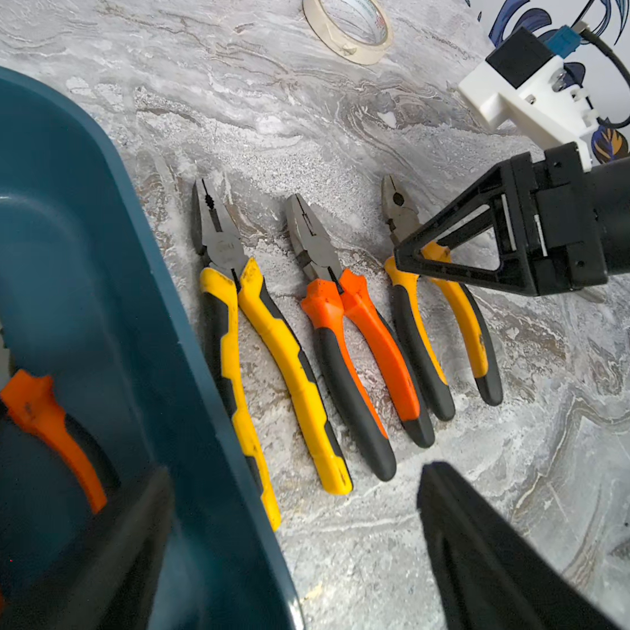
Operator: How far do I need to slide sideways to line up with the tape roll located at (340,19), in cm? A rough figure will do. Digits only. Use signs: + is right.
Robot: 4
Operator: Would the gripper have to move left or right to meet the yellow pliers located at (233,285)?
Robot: left
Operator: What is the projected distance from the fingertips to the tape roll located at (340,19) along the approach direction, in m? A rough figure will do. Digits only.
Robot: 0.38
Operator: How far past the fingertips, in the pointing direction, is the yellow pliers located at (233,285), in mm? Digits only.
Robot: 114
